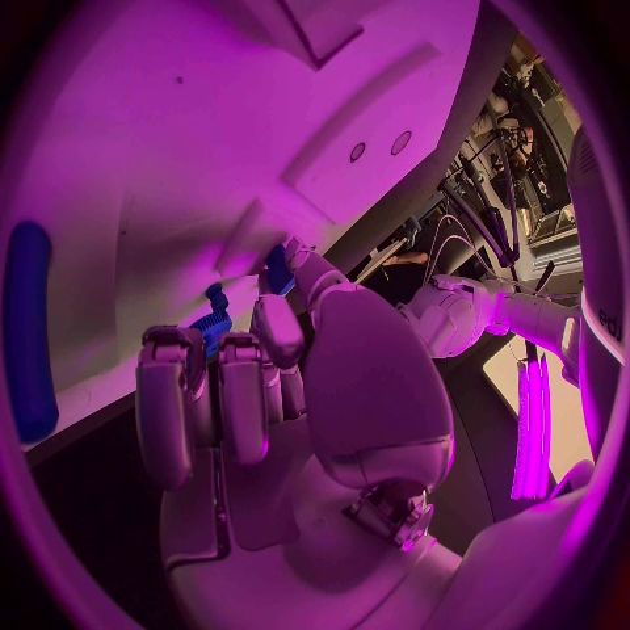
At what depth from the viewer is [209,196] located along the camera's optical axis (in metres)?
0.063

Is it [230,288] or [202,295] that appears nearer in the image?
[202,295]

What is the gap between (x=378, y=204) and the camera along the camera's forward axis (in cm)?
22.0

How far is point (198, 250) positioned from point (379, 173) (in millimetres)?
150

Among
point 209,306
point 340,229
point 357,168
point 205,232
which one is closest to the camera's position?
point 205,232

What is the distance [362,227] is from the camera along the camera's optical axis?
0.268 m

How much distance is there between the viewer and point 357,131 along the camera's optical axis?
0.074m

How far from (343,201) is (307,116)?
0.081 m

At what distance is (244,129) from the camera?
0.049 metres

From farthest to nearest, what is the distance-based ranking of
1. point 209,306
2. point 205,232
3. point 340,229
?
point 340,229 > point 209,306 > point 205,232

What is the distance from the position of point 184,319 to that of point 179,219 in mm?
86

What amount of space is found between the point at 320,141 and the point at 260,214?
45mm

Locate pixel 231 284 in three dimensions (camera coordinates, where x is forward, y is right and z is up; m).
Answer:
(0.138, -0.065, 0.021)

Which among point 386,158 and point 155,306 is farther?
point 386,158

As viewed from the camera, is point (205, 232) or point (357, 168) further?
point (357, 168)

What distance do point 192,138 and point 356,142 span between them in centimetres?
8.4

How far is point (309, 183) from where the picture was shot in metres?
0.089

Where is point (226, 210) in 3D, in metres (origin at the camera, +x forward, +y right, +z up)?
(0.076, -0.041, 0.042)

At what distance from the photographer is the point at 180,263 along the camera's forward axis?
3.08 inches

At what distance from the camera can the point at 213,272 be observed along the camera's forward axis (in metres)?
0.108

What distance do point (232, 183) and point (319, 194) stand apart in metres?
0.058

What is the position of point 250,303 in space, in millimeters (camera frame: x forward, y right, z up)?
(207, -73, 11)

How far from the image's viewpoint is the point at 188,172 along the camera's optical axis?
48 millimetres
